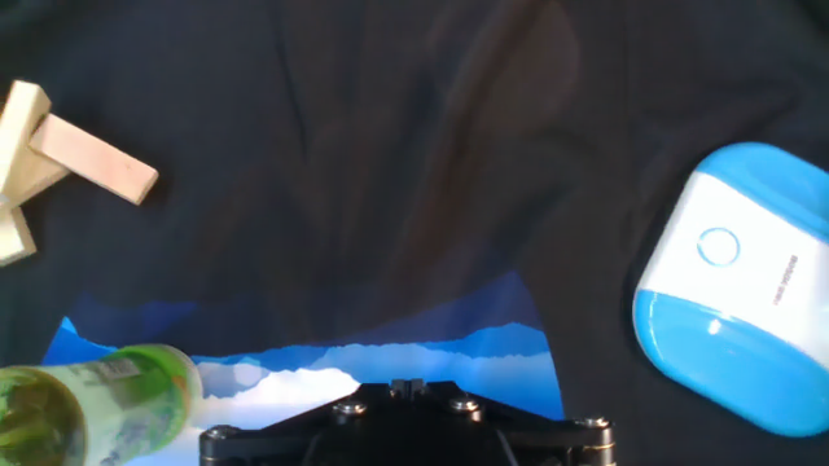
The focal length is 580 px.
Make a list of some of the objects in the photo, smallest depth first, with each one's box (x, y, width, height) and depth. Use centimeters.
- green plastic bottle: [0, 344, 202, 122]; 29.6 cm
- blue and white case: [633, 142, 196, 296]; 37.9 cm
- wooden block: [0, 82, 69, 128]; 38.3 cm
- wooden block: [0, 207, 36, 60]; 39.7 cm
- wooden block: [30, 115, 128, 90]; 39.8 cm

